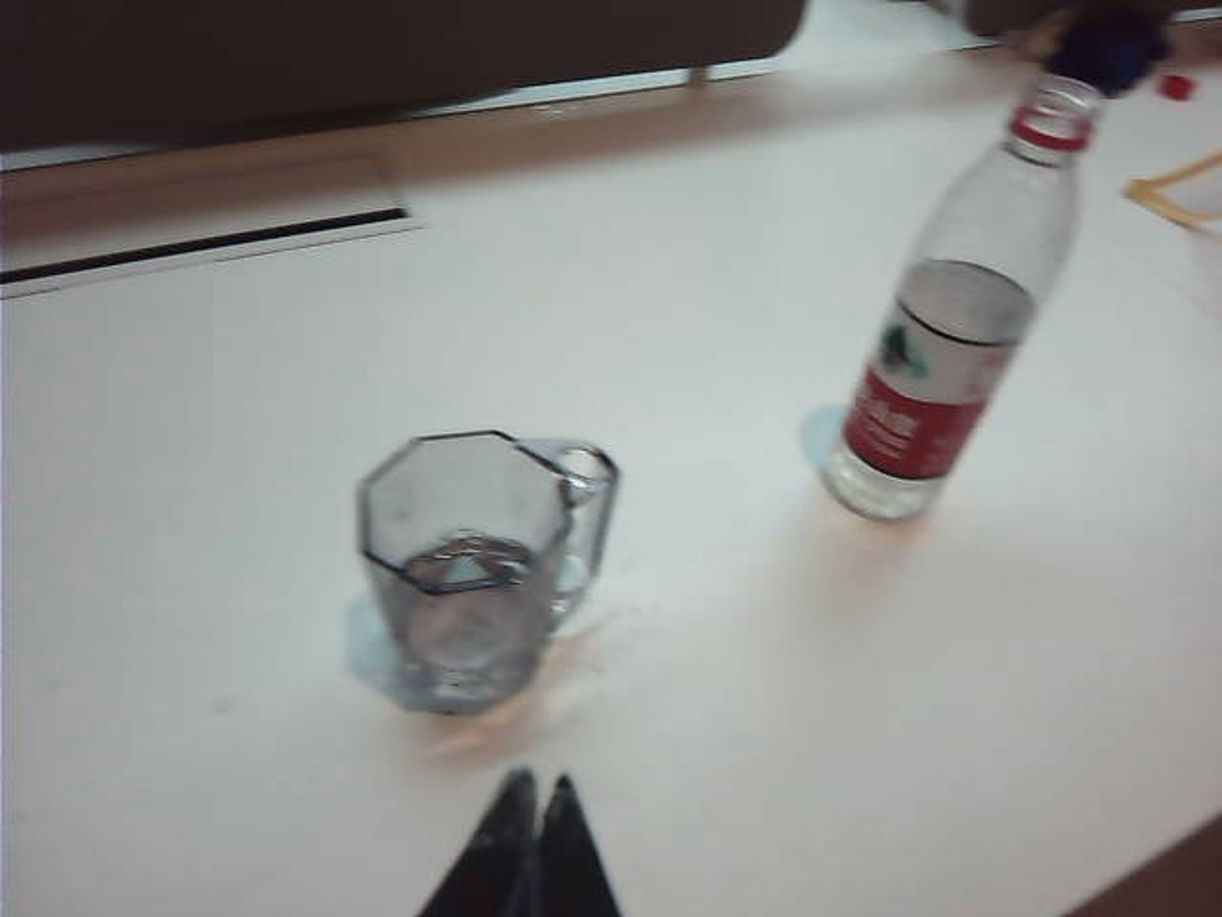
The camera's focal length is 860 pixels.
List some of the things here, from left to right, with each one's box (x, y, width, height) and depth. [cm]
- clear glass mug: [359, 430, 260, 283]; 38.6 cm
- clear plastic water bottle: [823, 76, 279, 444]; 37.2 cm
- small red object: [1159, 75, 36, 26]; 92.3 cm

